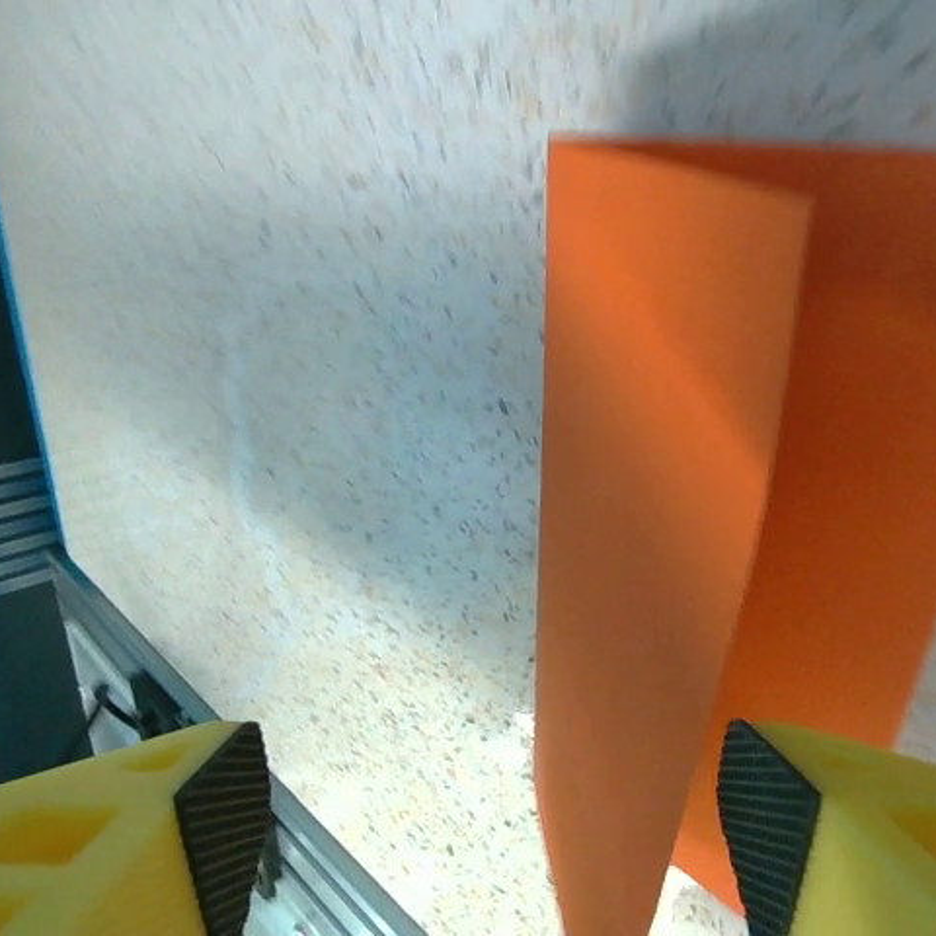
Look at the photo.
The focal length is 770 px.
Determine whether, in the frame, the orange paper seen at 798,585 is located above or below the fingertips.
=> above
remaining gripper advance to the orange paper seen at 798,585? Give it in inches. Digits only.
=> 2.7
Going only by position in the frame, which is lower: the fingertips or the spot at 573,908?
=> the spot at 573,908
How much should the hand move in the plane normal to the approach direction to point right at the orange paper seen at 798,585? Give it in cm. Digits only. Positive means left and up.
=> [-6.6, -2.2]
